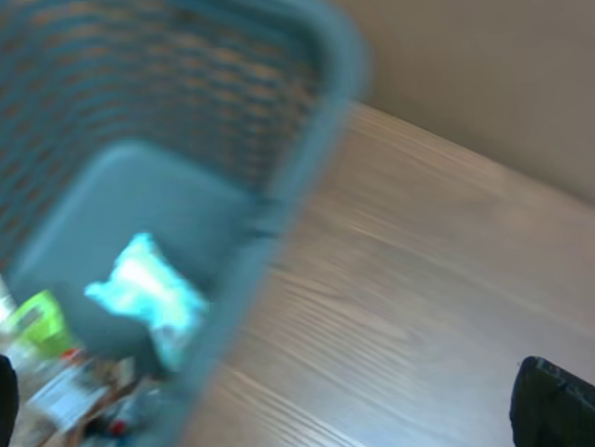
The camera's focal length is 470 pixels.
(1) Fingertips to the green packet, what's the distance? No need to be exact.
Solution: 41 cm.
(2) Fingertips to the basket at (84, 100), what's the distance? No need to be exact.
Solution: 45 cm.
